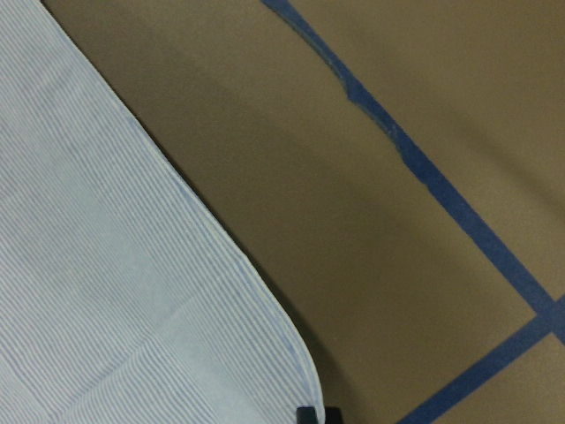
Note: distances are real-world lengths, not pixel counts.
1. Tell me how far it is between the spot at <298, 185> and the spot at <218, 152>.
~1.7 in.
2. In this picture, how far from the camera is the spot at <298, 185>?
~7.9 in.
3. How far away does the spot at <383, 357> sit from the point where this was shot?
~7.8 in.
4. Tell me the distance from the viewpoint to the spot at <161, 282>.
~8.1 in.
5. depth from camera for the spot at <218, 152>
~8.1 in.
